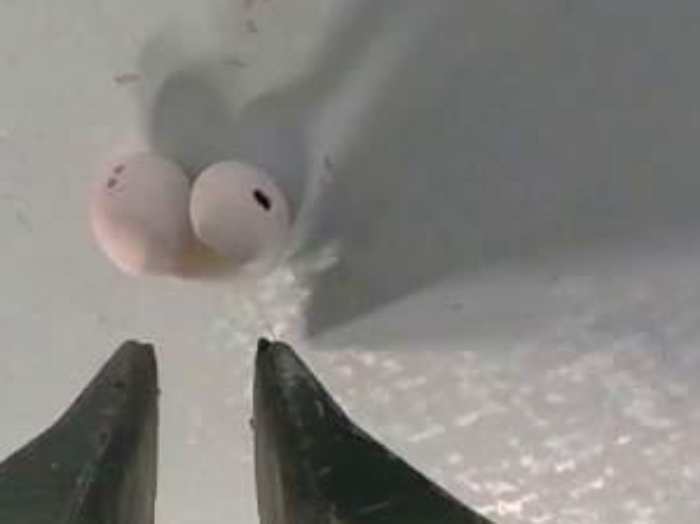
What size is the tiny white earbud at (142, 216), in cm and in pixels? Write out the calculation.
Physical size ≈ 1.7 cm
Opposite edges: (142, 153), (142, 274)
Apparent size = 274 − 153 = 121 px
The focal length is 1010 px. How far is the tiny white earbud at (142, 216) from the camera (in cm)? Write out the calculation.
Depth = focal length × physical size ÷ apparent size = 1010 × 1.7 ÷ 121 = 14.2 cm
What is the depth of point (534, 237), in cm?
11.5
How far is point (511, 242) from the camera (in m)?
0.118
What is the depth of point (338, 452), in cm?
9.8
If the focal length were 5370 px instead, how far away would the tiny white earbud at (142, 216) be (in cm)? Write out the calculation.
Depth = focal length × physical size ÷ apparent size = 5370 × 1.7 ÷ 121 = 75.4 cm
